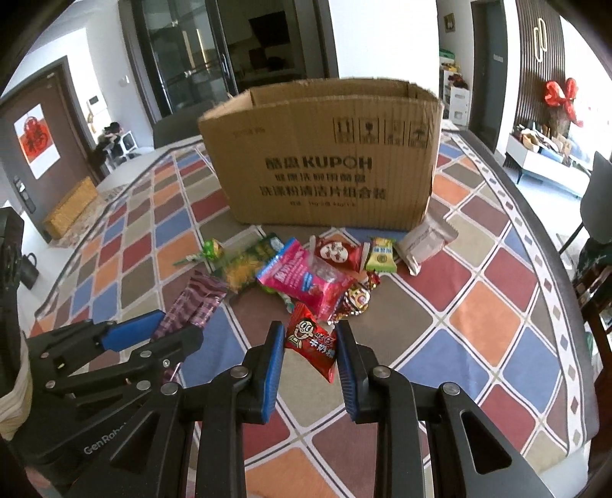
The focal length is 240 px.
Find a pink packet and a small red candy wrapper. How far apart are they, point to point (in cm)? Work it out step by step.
Pink packet: pixel (294, 272), depth ≈ 19.6 cm
Small red candy wrapper: pixel (306, 338), depth ≈ 11.1 cm
Offset in the image plane ≈ 3.1 cm
Depth offset = 19.6 - 11.1 = 8.5 cm
Straight-line distance = √(offset in the image plane² + depth offset²) = √(3.1² + 8.5²) = 9.0 cm
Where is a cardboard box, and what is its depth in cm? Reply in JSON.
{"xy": [336, 153], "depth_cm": 19.3}
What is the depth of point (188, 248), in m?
0.289
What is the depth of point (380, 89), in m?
0.237
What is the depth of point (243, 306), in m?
0.220
